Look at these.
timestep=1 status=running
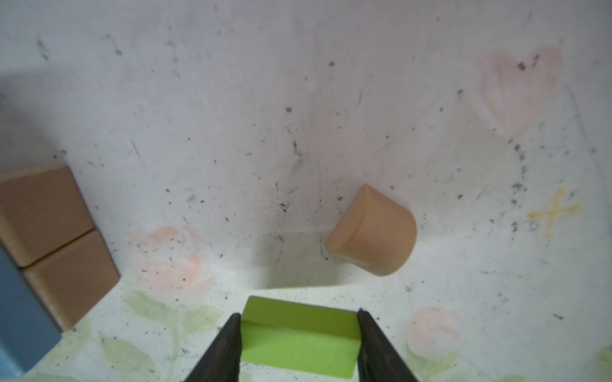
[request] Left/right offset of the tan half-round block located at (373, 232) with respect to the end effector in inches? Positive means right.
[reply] 1.3
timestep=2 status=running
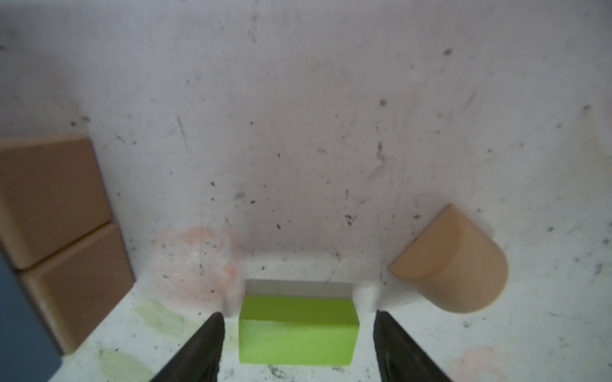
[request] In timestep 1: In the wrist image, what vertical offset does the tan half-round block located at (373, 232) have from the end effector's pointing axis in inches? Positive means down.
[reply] -1.4
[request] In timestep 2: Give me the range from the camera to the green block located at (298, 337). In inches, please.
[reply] 3.5
